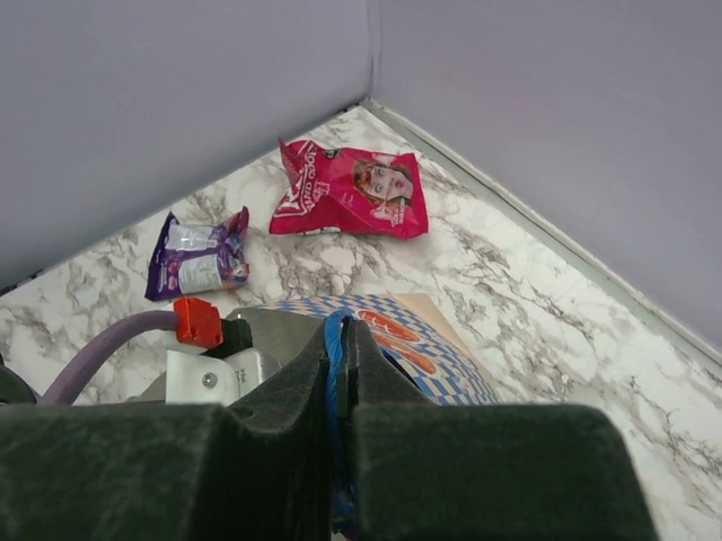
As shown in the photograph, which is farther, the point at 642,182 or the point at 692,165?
the point at 642,182

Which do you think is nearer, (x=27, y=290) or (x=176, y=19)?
(x=176, y=19)

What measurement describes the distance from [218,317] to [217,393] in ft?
0.10

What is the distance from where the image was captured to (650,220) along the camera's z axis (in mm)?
544

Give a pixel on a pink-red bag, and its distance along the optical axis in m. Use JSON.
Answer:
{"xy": [355, 189], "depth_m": 0.663}

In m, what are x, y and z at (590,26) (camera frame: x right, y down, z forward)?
(0.248, -0.268, 0.477)

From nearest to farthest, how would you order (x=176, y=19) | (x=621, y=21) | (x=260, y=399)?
(x=260, y=399) → (x=621, y=21) → (x=176, y=19)

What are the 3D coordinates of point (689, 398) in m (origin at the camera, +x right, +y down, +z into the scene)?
(0.390, 0.150, 0.523)

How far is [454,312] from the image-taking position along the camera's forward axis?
1.963ft

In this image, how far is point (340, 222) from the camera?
2.144ft

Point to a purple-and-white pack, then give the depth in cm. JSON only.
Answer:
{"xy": [199, 253], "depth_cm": 61.3}

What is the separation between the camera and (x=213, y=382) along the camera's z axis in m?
0.17

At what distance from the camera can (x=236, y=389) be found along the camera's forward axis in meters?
0.17

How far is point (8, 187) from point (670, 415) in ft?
2.91

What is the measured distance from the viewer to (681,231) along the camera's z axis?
20.44 inches

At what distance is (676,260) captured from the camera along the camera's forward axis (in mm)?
545

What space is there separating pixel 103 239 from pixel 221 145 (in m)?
0.24

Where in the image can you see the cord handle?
(333, 347)

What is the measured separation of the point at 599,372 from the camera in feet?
1.79

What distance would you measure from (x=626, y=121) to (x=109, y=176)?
704mm
